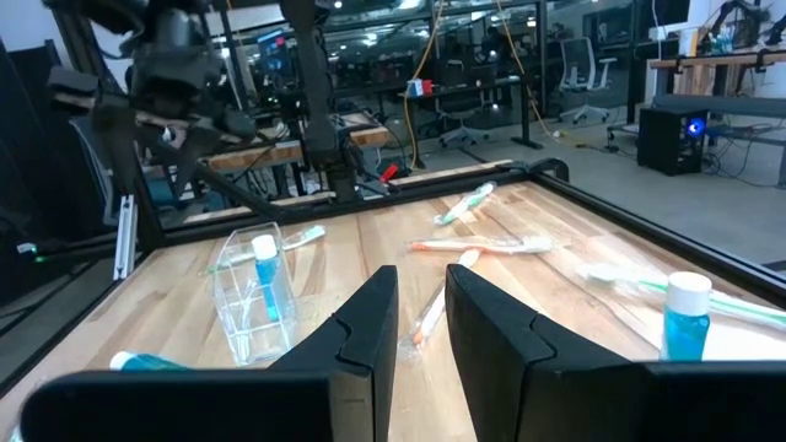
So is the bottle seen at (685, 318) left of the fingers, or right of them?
right

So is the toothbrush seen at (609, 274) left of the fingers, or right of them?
right

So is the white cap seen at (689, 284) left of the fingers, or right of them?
right

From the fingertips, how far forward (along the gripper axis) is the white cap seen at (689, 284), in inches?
4.8

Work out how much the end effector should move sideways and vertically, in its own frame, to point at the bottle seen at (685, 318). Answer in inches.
right 6.8, down 3.5

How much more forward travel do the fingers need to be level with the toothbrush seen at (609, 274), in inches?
11.3

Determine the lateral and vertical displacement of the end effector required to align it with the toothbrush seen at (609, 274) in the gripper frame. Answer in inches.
right 8.8, down 5.9

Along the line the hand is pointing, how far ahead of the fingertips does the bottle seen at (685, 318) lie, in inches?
4.5

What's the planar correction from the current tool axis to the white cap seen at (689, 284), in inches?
right 6.9, down 2.7

